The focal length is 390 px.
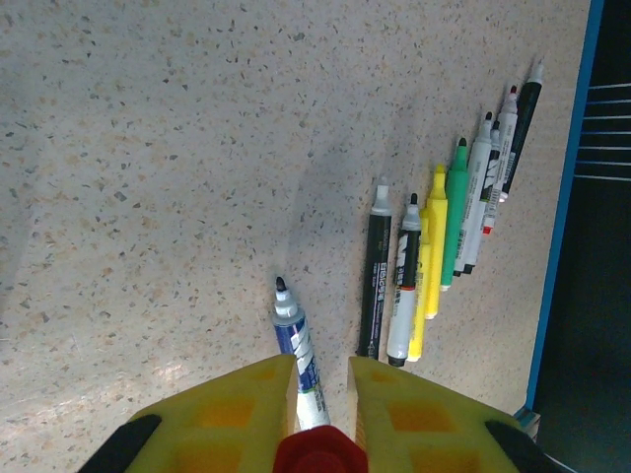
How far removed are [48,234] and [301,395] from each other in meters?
0.159

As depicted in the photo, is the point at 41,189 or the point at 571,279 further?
the point at 571,279

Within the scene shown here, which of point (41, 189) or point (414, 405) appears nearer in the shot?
point (414, 405)

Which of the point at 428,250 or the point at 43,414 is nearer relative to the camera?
the point at 43,414

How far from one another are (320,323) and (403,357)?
84mm

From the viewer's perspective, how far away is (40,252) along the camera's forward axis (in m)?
0.147

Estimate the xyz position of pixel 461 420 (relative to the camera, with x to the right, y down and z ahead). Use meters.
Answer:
(0.024, 0.030, 0.062)

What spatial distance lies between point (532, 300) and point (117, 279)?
48.6cm

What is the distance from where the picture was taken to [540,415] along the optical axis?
0.586 metres

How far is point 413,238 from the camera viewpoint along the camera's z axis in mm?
273

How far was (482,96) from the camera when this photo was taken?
1.039ft

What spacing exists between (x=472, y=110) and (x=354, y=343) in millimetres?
209

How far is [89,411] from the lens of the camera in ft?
0.557

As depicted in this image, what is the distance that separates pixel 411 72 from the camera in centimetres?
25.7

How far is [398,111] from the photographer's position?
0.257m

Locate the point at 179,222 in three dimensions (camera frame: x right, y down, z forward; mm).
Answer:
(-63, -6, 179)

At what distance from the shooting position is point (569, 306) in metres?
0.533
